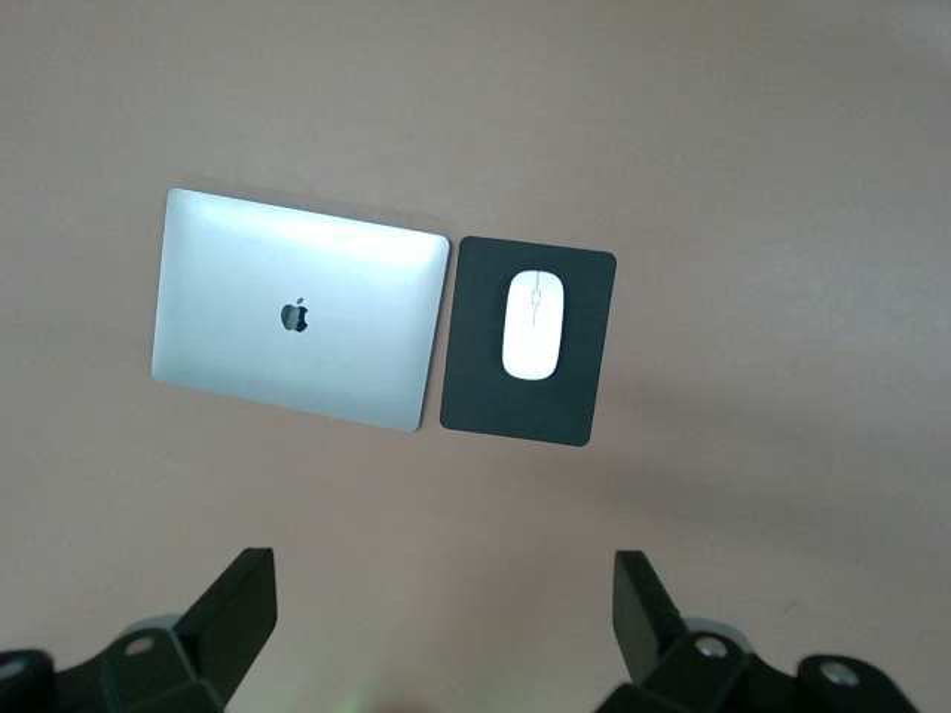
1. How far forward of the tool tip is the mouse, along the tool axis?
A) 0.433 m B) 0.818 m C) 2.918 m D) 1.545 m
A
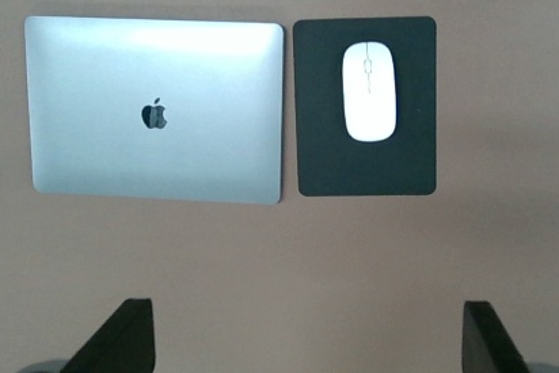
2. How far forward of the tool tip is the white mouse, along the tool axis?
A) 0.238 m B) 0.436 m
B
